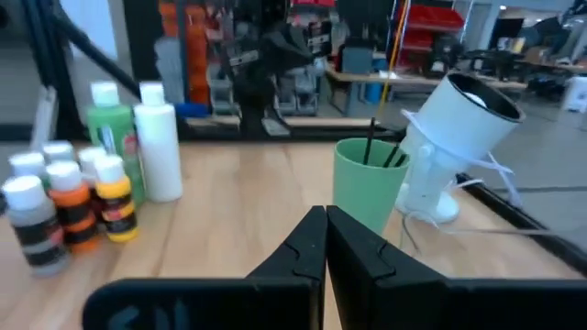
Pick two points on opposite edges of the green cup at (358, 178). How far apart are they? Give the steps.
True size ≈ 7.4 cm
Edge pixels: (333, 169), (397, 193)
Size in the image = √((397 - 333)² + (193 - 169)²) = 68 px
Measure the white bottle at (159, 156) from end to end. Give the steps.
True size ≈ 16.3 cm
Edge pixels: (151, 82), (164, 201)
Size in the image = √((164 - 151)² + (201 - 82)²) = 120 px
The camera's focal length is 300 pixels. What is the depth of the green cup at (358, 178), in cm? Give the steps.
Depth = focal length · true size / size in the image = 300 · 7.4 / 68 = 32.6 cm
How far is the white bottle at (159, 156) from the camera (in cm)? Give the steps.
Depth = focal length · true size / size in the image = 300 · 16.3 / 120 = 40.8 cm
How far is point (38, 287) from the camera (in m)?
0.29
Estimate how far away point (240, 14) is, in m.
0.51
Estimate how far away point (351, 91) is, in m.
2.48
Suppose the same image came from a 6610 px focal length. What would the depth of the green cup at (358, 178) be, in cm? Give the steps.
Depth = focal length · true size / size in the image = 6610 · 7.4 / 68 = 719.3 cm
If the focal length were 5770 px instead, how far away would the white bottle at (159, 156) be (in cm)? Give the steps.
Depth = focal length · true size / size in the image = 5770 · 16.3 / 120 = 783.8 cm
